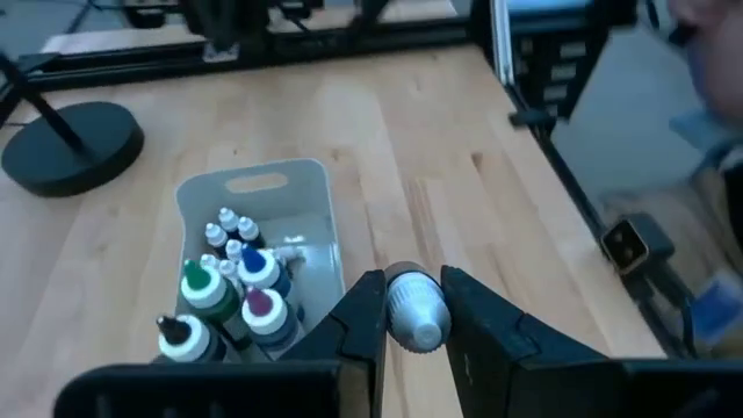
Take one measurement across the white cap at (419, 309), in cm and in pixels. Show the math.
Real span: about 2.1 cm
Edge pixels: (419, 272), (419, 352)
Apparent span = 352 - 272 = 80 px
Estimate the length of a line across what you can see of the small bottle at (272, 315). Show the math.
Real span: about 2.9 cm
Edge pixels: (251, 333), (286, 304)
Apparent span = sqrt((286 - 251)^2 + (333 - 304)^2) = 45 px
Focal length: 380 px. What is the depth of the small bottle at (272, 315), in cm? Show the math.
Distance from the camera = focal length * real span / apparent span = 380 * 2.9 / 45 = 24.5 cm
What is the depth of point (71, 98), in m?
0.563
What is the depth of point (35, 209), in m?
0.437
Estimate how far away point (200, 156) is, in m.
0.484
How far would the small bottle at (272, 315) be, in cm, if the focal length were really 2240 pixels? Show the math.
Distance from the camera = focal length * real span / apparent span = 2240 * 2.9 / 45 = 144.4 cm
